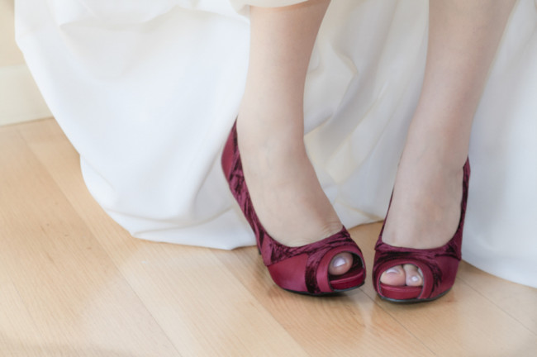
the red satin shoe at (292, 259) depth estimate = 104.1 centimetres.
true distance the spot at pixel (392, 31) to the red satin shoe at (292, 259) = 32.1 centimetres.
the spot at pixel (392, 31) compared to the spot at pixel (260, 72), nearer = The spot at pixel (260, 72).
the spot at pixel (74, 218) depth = 120.1 centimetres.
the spot at pixel (501, 81) z distance from camera = 110.4 centimetres.
spatial distance the spot at pixel (501, 81) to the spot at pixel (74, 218) = 55.4 centimetres.
